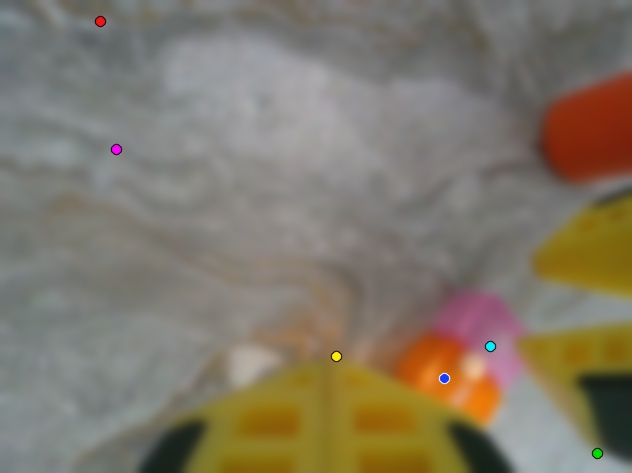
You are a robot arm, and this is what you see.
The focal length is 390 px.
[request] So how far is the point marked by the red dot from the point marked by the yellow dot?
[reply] 16.2 centimeters
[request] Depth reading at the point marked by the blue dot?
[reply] 16.2 centimeters
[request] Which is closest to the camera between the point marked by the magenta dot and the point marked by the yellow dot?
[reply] The point marked by the magenta dot
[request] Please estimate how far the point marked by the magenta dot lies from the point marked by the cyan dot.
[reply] 17.4 centimeters
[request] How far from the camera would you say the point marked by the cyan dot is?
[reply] 17.1 centimeters
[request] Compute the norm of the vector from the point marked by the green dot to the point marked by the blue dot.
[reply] 14.3 centimeters
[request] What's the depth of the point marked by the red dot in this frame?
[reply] 14.3 centimeters
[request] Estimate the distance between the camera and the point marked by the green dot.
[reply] 22.5 centimeters
